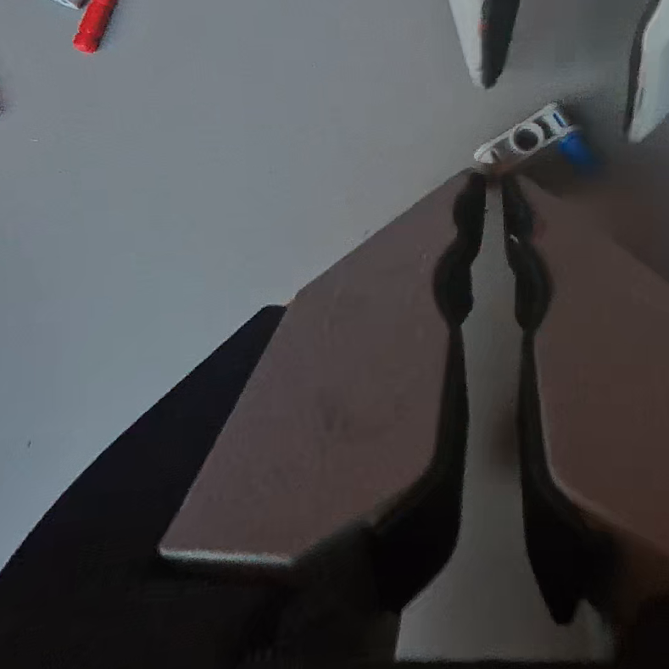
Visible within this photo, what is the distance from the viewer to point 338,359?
90 millimetres

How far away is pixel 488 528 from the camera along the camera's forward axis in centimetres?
14.4

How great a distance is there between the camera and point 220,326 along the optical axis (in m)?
0.164

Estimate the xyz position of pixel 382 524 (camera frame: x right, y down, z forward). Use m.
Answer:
(0.006, 0.018, 0.071)

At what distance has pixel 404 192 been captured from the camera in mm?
154

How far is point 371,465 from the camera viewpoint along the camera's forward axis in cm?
7.7

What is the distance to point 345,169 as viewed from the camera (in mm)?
158

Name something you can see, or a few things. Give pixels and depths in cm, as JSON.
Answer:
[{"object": "grey table", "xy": [211, 267], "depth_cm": 16.5}, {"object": "small grey connector", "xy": [524, 139], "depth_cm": 14.4}]

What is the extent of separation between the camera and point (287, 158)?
0.162 metres

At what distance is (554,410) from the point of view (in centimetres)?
7.8
